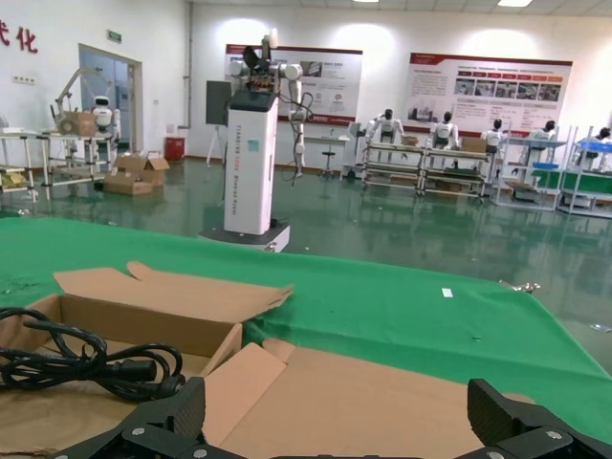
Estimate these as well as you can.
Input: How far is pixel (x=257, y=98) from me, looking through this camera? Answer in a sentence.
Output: The distance between the lens and pixel (x=257, y=98) is 2465 mm.
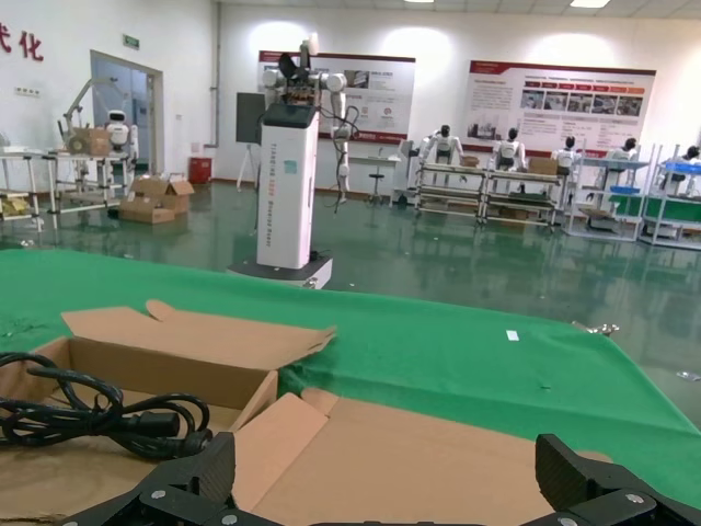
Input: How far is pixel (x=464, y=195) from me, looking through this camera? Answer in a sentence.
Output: The distance between the lens and pixel (x=464, y=195) is 6024 mm.
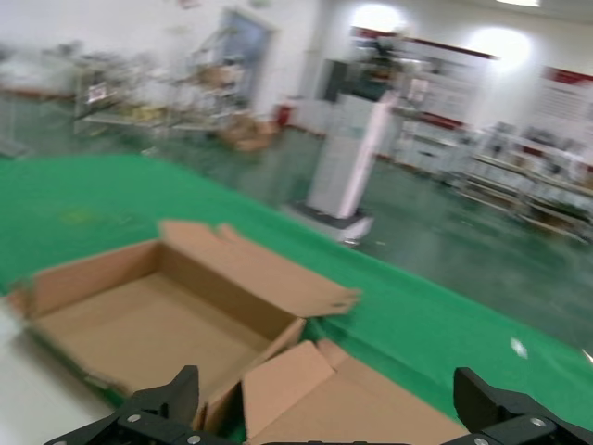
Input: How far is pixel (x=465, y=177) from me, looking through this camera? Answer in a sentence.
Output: The distance between the lens and pixel (x=465, y=177) is 5684 mm.
